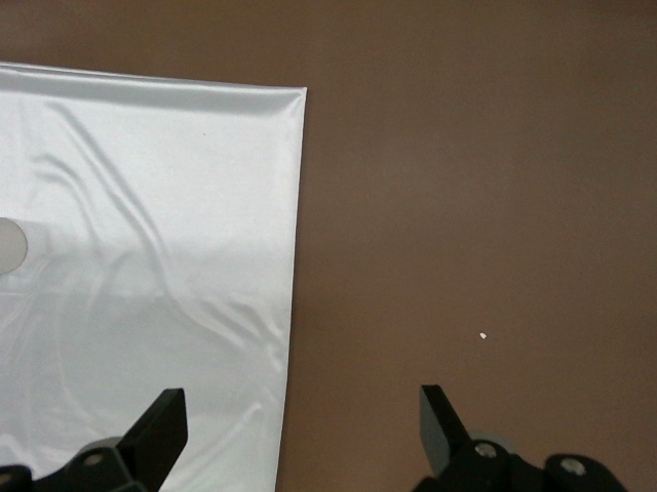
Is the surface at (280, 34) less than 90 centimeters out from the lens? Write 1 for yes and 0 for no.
1
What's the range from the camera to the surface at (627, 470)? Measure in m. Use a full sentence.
Relative to the camera, the surface at (627, 470) sits at a depth of 0.638 meters.
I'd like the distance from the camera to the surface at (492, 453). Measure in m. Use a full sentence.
The surface at (492, 453) has a depth from the camera of 0.102 meters.
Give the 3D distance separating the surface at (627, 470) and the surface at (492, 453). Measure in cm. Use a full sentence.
Measured in 3D, the distance from the surface at (627, 470) to the surface at (492, 453) is 75.8 centimeters.
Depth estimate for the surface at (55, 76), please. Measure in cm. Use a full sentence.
In this image, the depth of the surface at (55, 76) is roughly 58.2 centimeters.
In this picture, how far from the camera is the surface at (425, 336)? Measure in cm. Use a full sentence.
The surface at (425, 336) appears at a camera distance of 62.0 centimeters.
